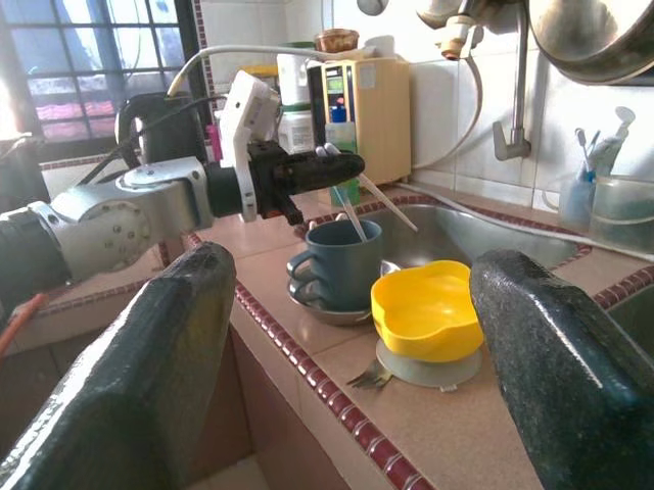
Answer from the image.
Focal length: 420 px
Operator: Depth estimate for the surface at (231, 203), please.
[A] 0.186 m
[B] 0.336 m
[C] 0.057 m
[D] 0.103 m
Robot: B
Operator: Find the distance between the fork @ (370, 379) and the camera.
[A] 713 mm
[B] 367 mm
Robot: B
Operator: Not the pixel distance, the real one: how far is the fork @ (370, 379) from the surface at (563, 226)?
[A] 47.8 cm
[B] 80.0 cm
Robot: A
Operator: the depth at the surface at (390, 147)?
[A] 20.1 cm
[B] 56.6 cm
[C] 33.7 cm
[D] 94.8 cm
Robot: D
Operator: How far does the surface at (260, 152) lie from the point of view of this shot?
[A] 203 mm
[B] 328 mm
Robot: B
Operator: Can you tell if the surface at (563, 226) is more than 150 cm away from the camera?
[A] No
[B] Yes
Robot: A
